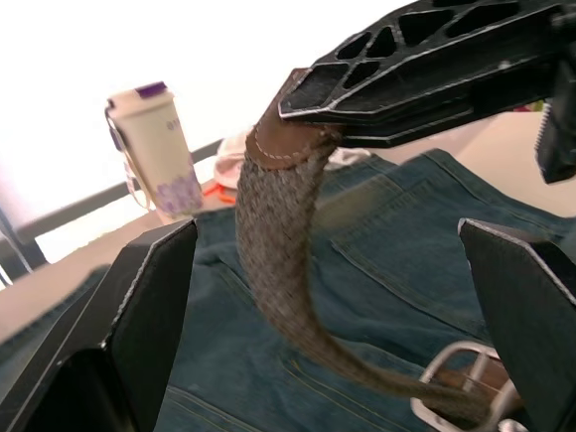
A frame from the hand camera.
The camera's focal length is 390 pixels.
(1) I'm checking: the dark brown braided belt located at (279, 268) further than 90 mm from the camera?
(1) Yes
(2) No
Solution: (1)
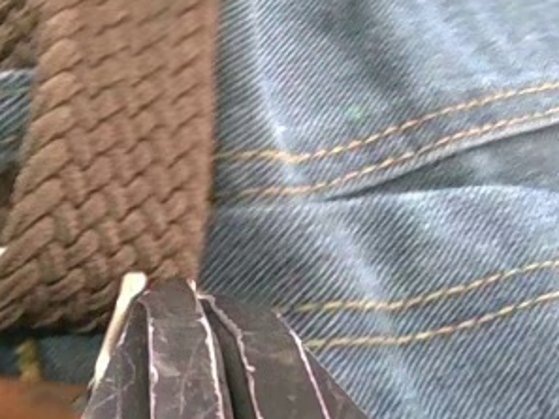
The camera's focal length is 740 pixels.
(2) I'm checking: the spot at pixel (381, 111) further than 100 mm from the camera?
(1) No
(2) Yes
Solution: (2)
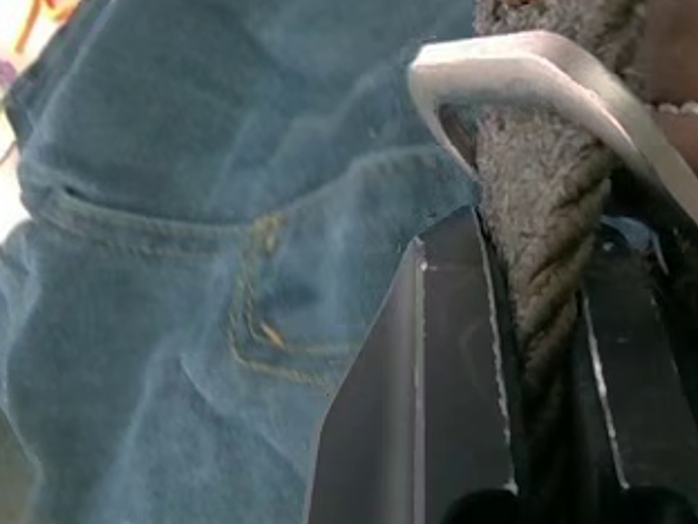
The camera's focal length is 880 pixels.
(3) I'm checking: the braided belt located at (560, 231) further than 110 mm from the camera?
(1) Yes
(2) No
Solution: (2)
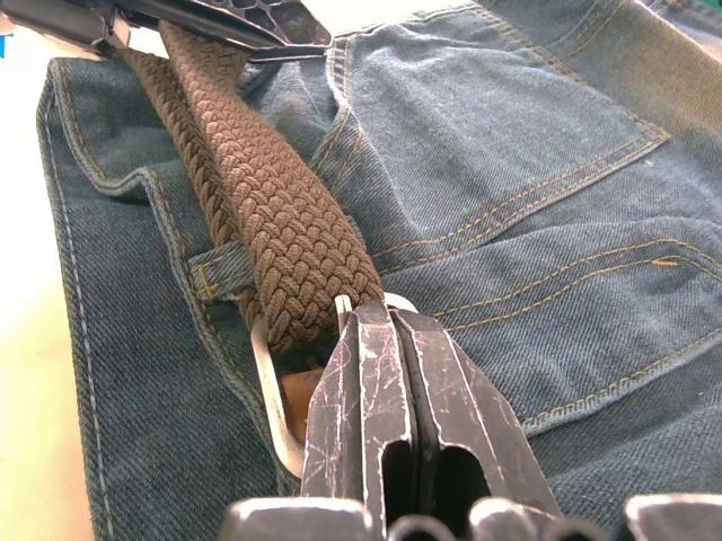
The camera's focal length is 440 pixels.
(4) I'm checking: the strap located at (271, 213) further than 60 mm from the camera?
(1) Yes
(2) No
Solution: (1)
